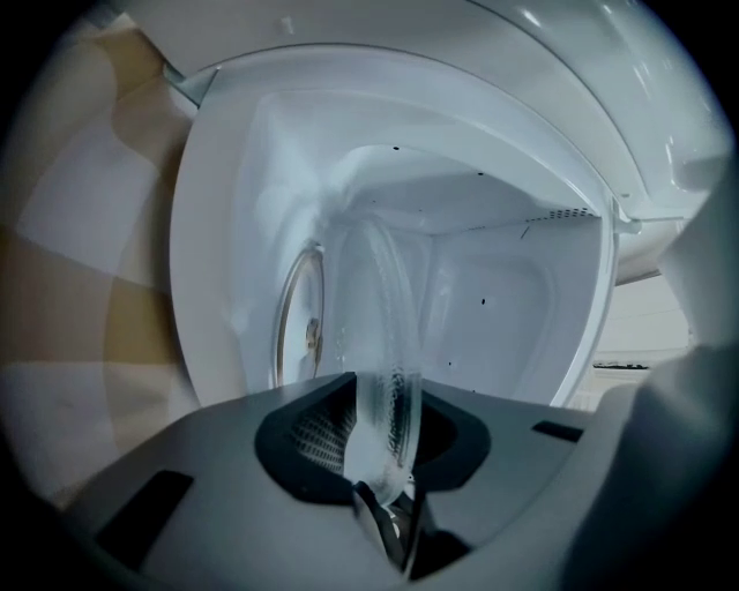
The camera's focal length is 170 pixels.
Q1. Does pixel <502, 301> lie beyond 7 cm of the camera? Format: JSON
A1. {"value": true}

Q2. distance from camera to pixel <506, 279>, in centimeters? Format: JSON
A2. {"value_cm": 14.7}

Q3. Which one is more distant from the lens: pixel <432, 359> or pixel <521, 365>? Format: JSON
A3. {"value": "pixel <432, 359>"}

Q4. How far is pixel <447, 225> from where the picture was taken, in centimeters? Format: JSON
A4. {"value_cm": 22.2}

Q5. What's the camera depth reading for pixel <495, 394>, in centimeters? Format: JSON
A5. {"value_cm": 14.2}

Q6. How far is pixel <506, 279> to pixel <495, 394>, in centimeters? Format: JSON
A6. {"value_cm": 11.8}

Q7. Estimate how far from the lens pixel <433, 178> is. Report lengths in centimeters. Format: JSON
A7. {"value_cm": 12.5}

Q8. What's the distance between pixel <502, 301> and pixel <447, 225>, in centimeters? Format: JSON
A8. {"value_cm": 12.7}

